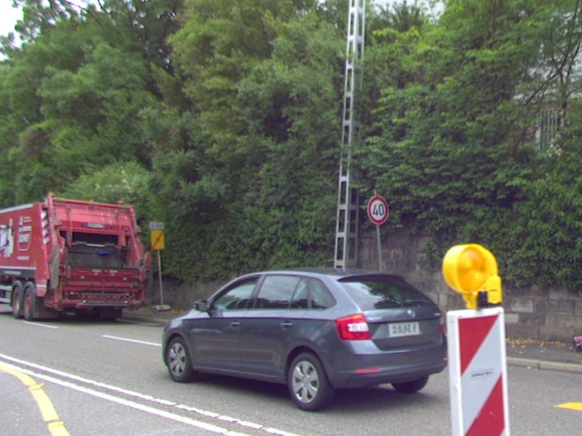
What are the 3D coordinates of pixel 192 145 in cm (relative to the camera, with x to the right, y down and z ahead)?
(-284, -210, 2083)

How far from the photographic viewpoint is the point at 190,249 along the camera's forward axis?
22.2 metres

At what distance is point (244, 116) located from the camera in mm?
18314

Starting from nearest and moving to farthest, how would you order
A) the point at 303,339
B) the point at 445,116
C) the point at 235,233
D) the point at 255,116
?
the point at 303,339, the point at 445,116, the point at 255,116, the point at 235,233

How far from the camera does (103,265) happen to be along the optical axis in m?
20.1

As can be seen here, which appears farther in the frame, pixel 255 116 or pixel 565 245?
pixel 255 116

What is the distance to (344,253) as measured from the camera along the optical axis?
16.2m

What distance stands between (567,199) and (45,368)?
857 cm

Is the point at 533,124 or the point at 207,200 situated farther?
the point at 207,200

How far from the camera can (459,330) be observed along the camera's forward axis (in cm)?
583

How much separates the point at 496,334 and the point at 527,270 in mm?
6132

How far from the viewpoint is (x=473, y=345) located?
19.2ft

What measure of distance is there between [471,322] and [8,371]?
22.7 feet

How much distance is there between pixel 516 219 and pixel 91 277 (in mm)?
11529

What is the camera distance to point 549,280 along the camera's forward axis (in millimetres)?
11352

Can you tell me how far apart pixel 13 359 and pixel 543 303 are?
8.92 meters

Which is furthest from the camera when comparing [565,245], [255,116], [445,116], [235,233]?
[235,233]

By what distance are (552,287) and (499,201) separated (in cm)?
220

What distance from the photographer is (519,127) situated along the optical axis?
1295 cm

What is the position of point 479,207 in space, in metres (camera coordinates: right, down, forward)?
(3.72, -0.22, 12.84)

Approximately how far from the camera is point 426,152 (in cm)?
1378

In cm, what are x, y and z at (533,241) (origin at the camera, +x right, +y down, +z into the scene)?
(440, 41, 1154)
